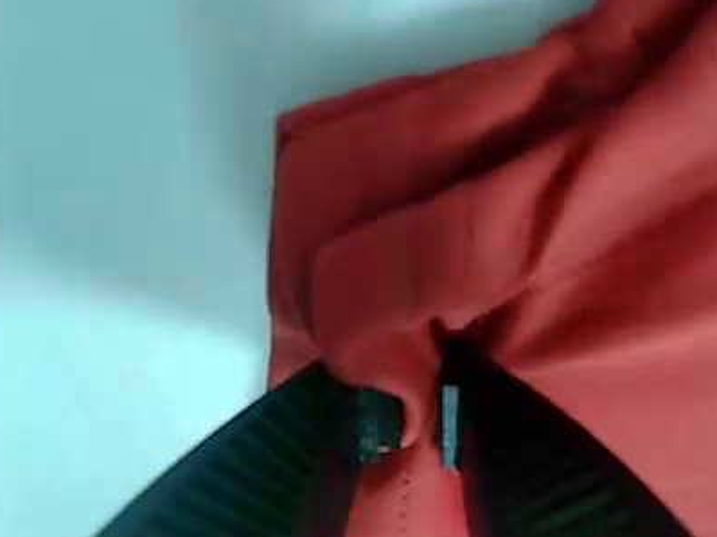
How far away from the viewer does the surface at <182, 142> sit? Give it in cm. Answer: Close to 9.3 cm.
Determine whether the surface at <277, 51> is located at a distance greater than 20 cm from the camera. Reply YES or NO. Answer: NO.
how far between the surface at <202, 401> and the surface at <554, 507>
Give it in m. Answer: Estimated: 0.053 m.
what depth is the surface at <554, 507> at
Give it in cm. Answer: Around 9.1 cm.
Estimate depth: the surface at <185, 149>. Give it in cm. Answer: Approximately 9.3 cm.
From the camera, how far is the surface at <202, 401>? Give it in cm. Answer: Its depth is about 11.9 cm.
